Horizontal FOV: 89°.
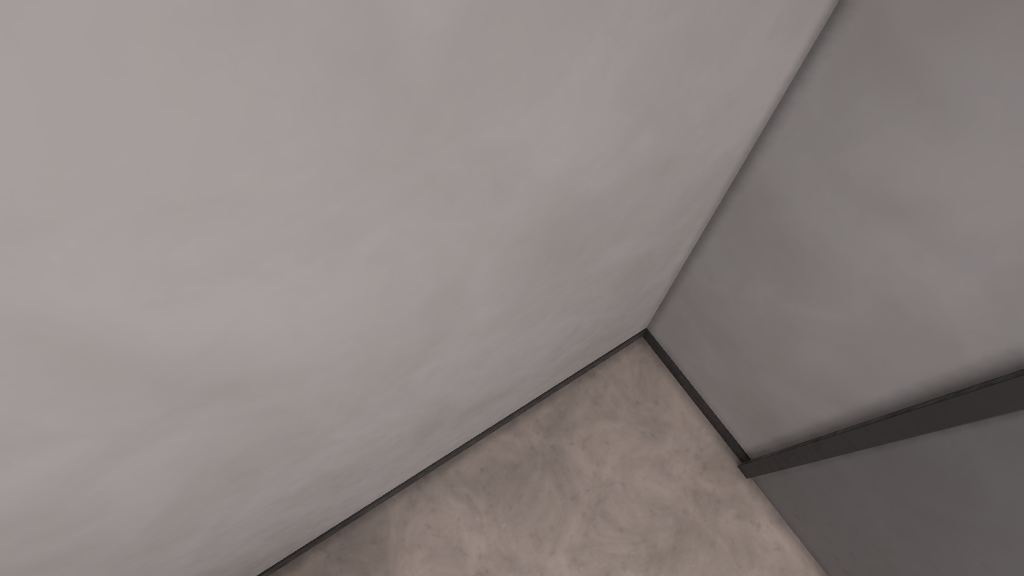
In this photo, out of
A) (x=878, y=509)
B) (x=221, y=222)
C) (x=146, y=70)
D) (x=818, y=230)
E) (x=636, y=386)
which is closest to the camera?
(x=146, y=70)

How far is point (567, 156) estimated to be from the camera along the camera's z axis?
0.797m

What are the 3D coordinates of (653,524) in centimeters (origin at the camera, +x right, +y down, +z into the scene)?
(54.6, 91.3, 201.3)

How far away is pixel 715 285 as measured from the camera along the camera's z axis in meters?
1.641

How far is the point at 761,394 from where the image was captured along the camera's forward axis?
1.728m

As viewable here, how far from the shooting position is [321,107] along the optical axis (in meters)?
0.487

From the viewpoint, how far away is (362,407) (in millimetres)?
1154

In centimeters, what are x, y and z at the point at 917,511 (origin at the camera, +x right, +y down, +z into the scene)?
(102.7, 56.6, 132.1)

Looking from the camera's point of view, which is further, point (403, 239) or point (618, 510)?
point (618, 510)

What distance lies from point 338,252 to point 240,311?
0.464 ft

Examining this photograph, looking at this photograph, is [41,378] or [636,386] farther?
[636,386]

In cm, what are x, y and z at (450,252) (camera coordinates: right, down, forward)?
(-9.8, -5.7, 83.1)

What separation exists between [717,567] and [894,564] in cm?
59.8

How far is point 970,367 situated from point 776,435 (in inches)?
33.05

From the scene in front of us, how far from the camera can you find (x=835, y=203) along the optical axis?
1094 mm

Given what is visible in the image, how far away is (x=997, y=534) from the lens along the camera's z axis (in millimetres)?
1135

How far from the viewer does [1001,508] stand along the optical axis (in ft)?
3.580

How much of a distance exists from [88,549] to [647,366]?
191.0cm

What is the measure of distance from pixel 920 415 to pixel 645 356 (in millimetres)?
1204

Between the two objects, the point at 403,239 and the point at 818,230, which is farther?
the point at 818,230

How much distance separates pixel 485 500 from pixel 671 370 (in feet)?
3.106

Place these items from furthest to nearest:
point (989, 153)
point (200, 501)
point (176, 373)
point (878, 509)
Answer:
point (878, 509), point (200, 501), point (989, 153), point (176, 373)

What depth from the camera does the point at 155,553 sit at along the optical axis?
1161mm
